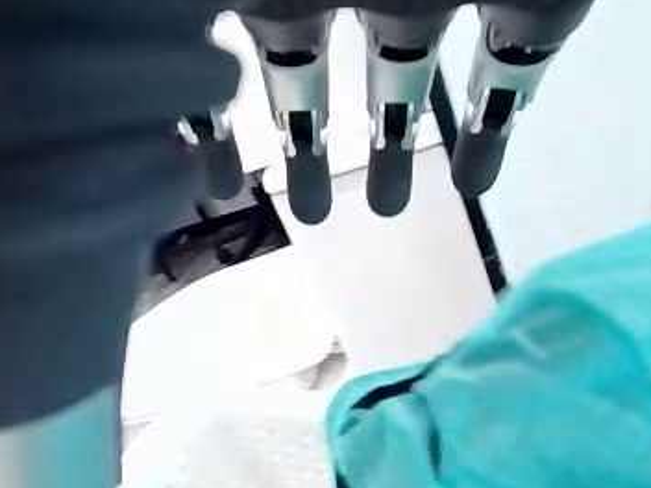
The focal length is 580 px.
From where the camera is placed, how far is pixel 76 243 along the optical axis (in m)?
0.059

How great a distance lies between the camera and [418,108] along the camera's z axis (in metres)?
0.173

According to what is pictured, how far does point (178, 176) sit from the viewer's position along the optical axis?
66mm

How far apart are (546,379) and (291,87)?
10.2 centimetres

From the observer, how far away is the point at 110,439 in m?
0.075

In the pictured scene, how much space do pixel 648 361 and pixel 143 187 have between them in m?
0.114

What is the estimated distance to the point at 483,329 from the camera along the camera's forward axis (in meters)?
0.153

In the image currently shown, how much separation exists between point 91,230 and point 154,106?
0.014 metres

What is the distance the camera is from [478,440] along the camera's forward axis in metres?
0.134

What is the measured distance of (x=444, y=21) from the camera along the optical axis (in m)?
0.145

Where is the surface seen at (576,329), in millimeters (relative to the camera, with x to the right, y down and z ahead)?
(60, 20, 132)

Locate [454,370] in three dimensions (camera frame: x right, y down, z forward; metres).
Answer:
(0.034, 0.033, 0.147)

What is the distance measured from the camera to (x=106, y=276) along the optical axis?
0.209ft

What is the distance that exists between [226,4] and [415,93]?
110 millimetres

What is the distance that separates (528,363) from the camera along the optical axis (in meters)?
0.139

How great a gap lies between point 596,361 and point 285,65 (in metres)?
0.108

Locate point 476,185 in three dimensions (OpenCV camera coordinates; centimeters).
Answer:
(4.7, -1.8, 17.8)

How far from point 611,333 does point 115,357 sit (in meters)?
0.107
